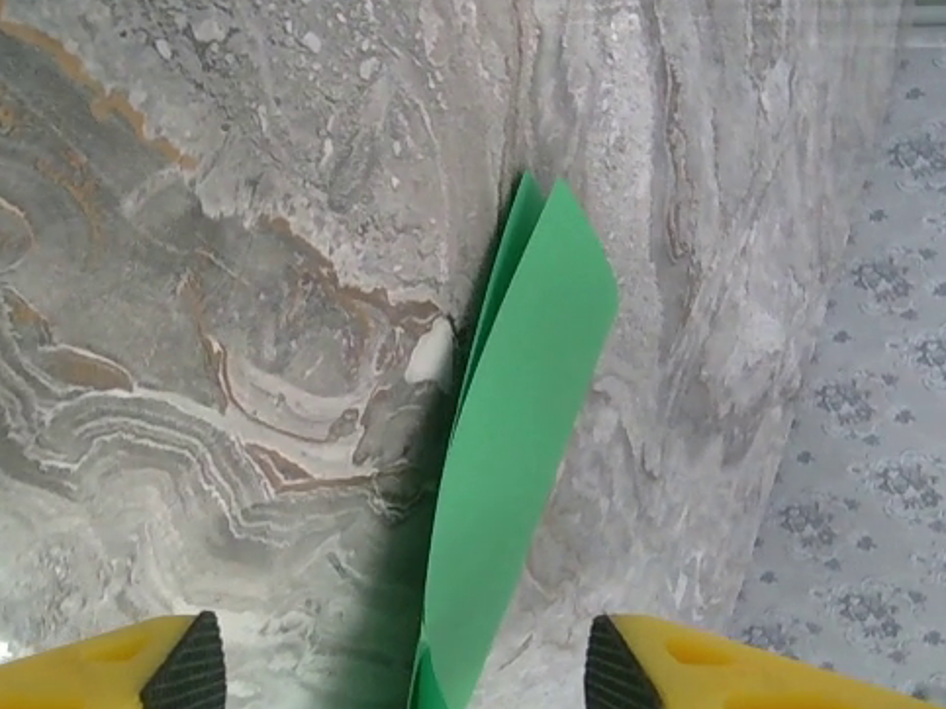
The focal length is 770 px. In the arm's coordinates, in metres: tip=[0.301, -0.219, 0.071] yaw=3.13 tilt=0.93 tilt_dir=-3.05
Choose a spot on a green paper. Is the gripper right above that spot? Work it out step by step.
Green paper: pixel (531, 388)
Where the gripper would land: (116, 503)
Error right in the picture ≈ 0.139 m
Error up in the picture ≈ -0.024 m (measured in the arm's xy plane; from this camera angle, the point appears above the landing spot)
Picture right, in the arm's axes = (cos(yaw), sin(yaw)) = (cos(3.13), sin(3.13)) = (-1.000, 0.012)
Picture up, in the arm's axes = (-sin(yaw), cos(yaw)) = (-0.012, -1.000)
Move = error right × picture right + error up × picture up = 0.139 × (-1.000, 0.012) + (-0.024) × (-0.012, -1.000) = (-0.139, 0.026) m
Target = tip + move = (0.301, -0.219) + (-0.139, 0.026) = (0.162, -0.193) m
Length of the move = √((-0.139)² + 0.026²) = 0.141 m
Lined up (within 0.02 m)? 0.141 ≥ 0.02, so no
